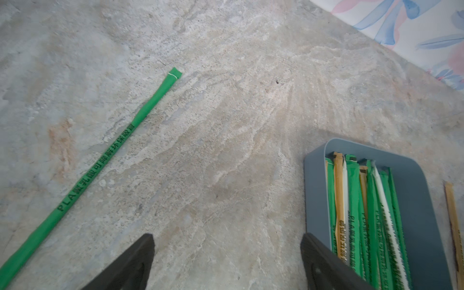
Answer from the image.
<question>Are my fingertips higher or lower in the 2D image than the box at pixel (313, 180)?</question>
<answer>lower</answer>
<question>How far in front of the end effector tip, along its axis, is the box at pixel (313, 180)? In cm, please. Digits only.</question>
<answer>9.6</answer>
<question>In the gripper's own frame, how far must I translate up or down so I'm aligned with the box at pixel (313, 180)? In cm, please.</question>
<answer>down by 3.6</answer>
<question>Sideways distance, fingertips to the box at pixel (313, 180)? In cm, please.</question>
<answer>right by 10.2</answer>
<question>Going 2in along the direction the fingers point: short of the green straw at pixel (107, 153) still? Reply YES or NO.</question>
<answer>YES</answer>
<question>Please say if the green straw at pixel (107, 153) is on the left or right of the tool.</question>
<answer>left</answer>
